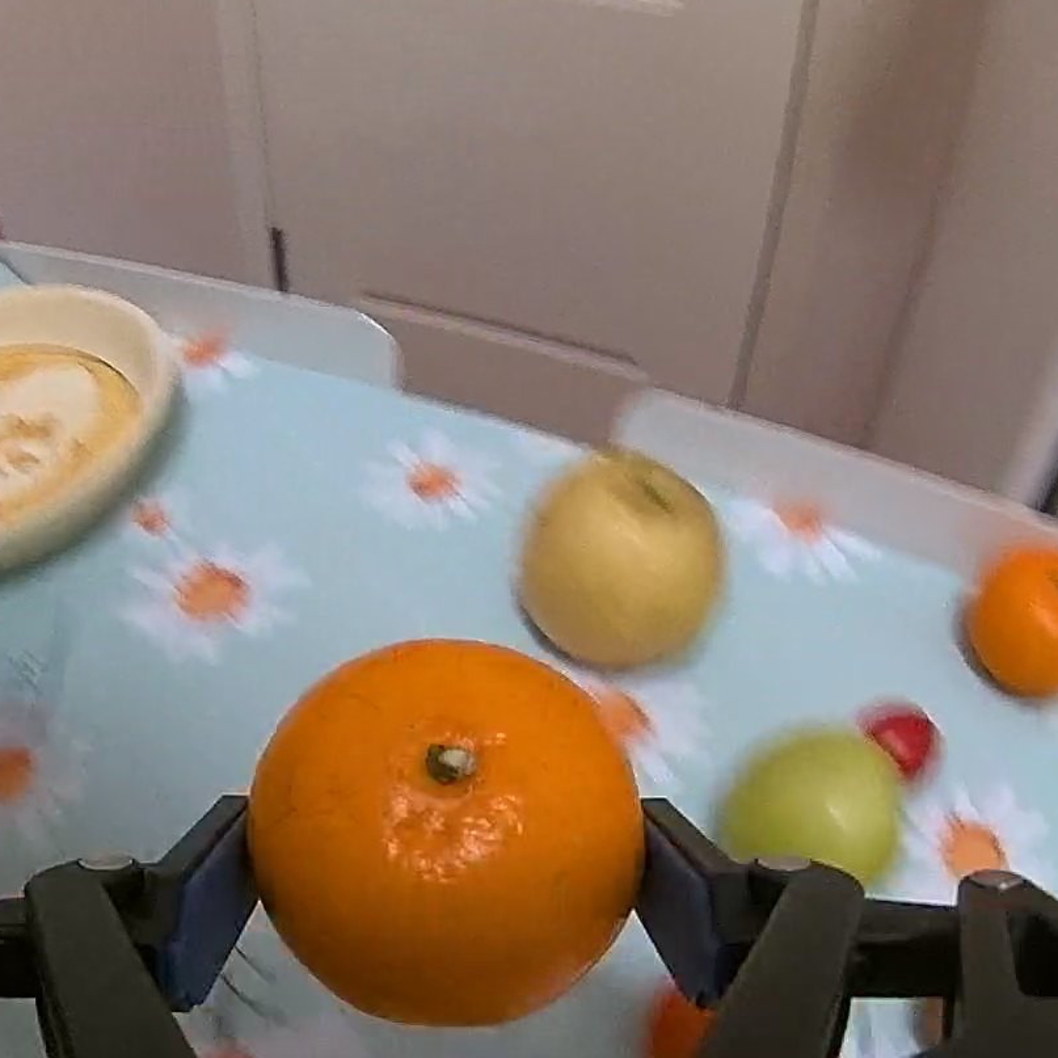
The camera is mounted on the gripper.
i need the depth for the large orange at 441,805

~4.5 in.

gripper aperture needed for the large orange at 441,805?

~2.0 in.

